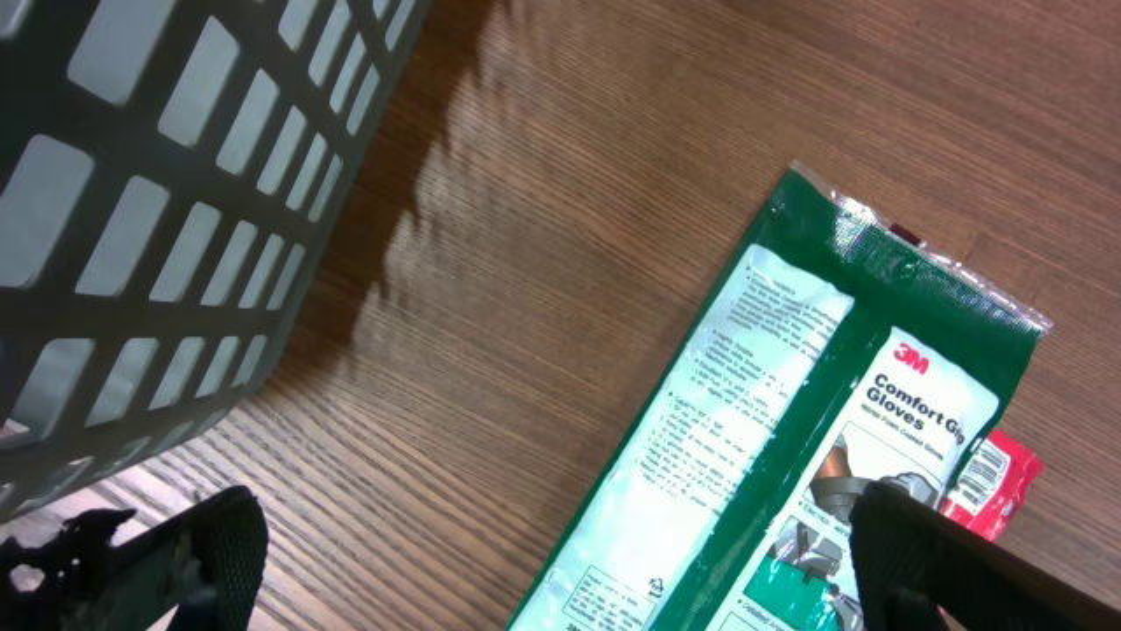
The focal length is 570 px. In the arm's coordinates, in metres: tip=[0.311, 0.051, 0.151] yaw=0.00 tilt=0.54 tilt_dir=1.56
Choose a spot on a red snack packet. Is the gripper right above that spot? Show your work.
Red snack packet: pixel (983, 502)
Where the gripper would land: (559, 423)
Offset right in the image ≈ 0.188 m
Offset up in the image ≈ -0.033 m
Image right, in the arm's axes = (cos(yaw), sin(yaw)) = (cos(0.00), sin(0.00)) = (1.000, 0.000)
Image up, in the arm's axes = (-sin(yaw), cos(yaw)) = (0.000, 1.000)
Move = offset right · image right + offset up · image up = 0.188 · (1.000, 0.000) + (-0.033) · (0.000, 1.000) = (0.188, -0.033) m
Goal = tip + move = (0.311, 0.051) + (0.188, -0.033) = (0.499, 0.018) m
Length of the move = √(0.188² + (-0.033)²) = 0.191 m
Lined up (within 0.02 m)? 0.191 ≥ 0.02, so no
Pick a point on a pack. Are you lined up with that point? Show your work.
Pack: pixel (838, 382)
Where the gripper would land: (559, 423)
Offset right in the image ≈ 0.120 m
Offset up in the image ≈ 0.019 m
Image right, in the arm's axes = (cos(yaw), sin(yaw)) = (cos(0.00), sin(0.00)) = (1.000, 0.000)
Image up, in the arm's axes = (-sin(yaw), cos(yaw)) = (0.000, 1.000)
Move = offset right · image right + offset up · image up = 0.120 · (1.000, 0.000) + 0.019 · (0.000, 1.000) = (0.120, 0.019) m
Goal = tip + move = (0.311, 0.051) + (0.120, 0.019) = (0.431, 0.070) m
Length of the move = √(0.120² + 0.019²) = 0.121 m
Lined up (within 0.02 m)? 0.121 ≥ 0.02, so no
